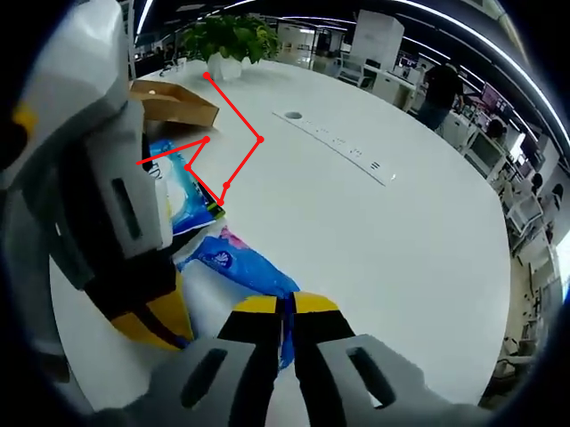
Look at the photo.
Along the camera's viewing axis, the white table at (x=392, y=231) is 21.9 cm out.
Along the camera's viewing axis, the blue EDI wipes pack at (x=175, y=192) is 17.6 cm out.
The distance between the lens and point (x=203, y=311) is 14.1 cm.
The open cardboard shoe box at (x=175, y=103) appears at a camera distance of 21.8 cm.
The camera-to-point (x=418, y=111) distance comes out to 178.5 cm.
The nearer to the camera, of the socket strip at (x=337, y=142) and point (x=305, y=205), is point (x=305, y=205).
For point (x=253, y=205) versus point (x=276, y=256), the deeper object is point (x=253, y=205).
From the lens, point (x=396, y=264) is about 19.0 cm away.
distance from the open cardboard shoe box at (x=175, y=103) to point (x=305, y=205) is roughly 25.1 cm
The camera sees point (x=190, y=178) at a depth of 18.8 cm.
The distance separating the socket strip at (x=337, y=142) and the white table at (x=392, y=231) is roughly 20.0 cm.
